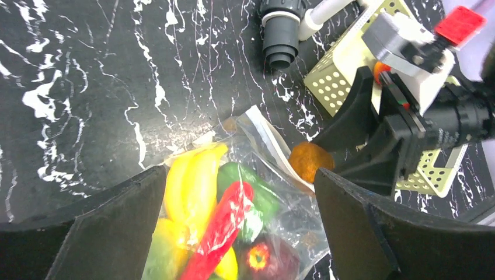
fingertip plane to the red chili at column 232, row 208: 0.031 m
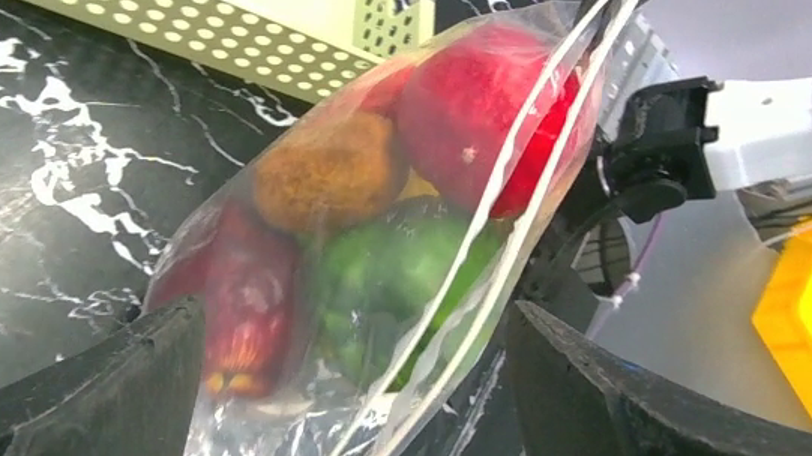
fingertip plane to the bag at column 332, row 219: 0.070 m
